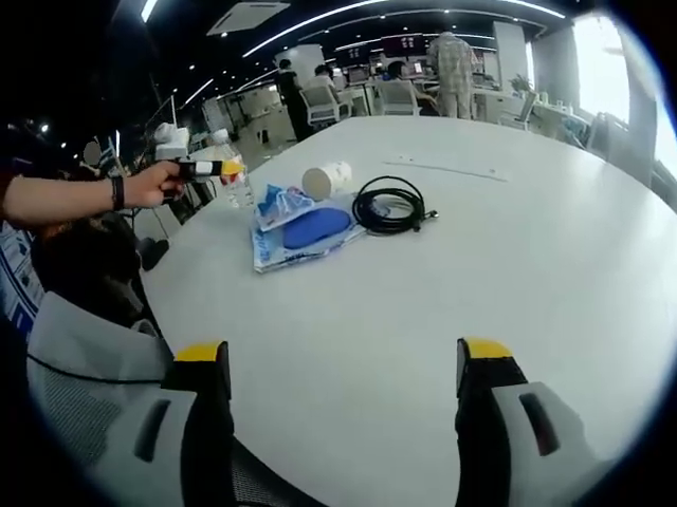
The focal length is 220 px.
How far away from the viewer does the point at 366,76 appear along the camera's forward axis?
2728mm

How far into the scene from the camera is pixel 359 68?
8.731ft

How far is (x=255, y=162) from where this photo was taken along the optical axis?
3.499m

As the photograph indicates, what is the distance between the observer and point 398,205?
0.357 meters

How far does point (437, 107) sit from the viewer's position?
6.591 ft

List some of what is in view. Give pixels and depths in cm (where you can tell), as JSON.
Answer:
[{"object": "toppled cup", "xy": [326, 180], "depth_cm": 37.7}, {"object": "blue pack", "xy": [302, 230], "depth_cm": 34.0}, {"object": "coiled cable", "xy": [389, 204]}]

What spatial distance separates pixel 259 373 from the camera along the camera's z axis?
0.639 ft

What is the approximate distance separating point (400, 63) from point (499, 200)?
2.570 meters

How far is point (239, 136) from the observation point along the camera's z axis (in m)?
4.721

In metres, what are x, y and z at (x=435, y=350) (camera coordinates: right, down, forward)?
(0.086, 0.094, 0.179)

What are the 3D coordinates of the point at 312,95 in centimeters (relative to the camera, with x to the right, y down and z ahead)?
(-39.9, -209.3, 250.2)

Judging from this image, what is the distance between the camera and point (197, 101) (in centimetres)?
380.7

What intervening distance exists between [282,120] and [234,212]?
436.6 cm

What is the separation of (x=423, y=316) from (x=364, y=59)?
12.468 feet

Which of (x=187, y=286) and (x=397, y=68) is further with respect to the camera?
(x=397, y=68)

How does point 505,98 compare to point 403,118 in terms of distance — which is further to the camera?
point 505,98

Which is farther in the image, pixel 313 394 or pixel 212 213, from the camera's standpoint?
pixel 212 213

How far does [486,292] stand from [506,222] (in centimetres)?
14.5
